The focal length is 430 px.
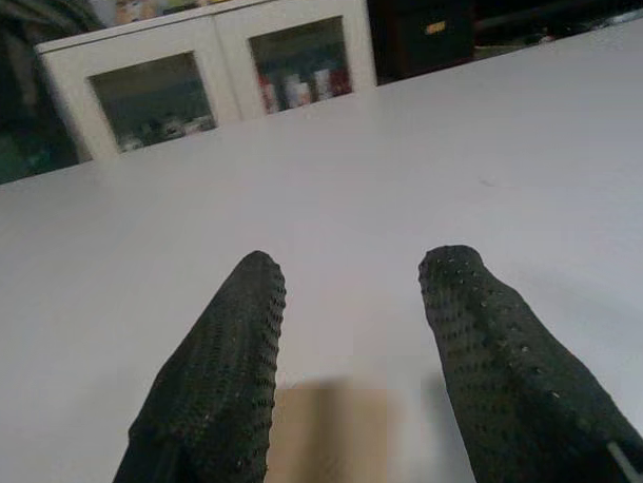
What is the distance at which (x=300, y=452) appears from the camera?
0.148 meters

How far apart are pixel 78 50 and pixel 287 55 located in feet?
1.329

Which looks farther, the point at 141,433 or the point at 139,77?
the point at 139,77

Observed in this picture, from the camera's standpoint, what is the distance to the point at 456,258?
0.293 ft

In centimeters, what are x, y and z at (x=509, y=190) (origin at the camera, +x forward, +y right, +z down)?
(28.0, 12.4, -3.4)

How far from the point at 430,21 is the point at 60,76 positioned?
0.779 m

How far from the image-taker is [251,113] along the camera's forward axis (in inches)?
36.18

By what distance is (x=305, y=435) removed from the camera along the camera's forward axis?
0.505 feet

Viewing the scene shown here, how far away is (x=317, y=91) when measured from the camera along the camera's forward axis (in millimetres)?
994

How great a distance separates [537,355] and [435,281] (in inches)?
1.32

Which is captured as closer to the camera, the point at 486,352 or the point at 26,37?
the point at 486,352

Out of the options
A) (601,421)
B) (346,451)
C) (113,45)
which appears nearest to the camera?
(601,421)

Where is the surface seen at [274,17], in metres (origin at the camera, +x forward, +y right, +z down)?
(0.858, -0.095, -0.453)

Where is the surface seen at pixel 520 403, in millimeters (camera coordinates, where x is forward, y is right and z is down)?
(61, 29, 23)

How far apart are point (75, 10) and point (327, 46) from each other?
1.876 feet

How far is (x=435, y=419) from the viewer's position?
0.149 meters

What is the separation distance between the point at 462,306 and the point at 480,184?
0.238 m

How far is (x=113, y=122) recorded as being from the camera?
0.871m

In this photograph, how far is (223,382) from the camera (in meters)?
0.062

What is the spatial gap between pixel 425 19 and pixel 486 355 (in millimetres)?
1044

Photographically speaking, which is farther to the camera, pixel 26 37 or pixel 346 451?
pixel 26 37

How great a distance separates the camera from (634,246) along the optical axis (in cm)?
20.8

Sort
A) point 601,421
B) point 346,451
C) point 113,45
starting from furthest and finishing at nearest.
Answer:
point 113,45, point 346,451, point 601,421
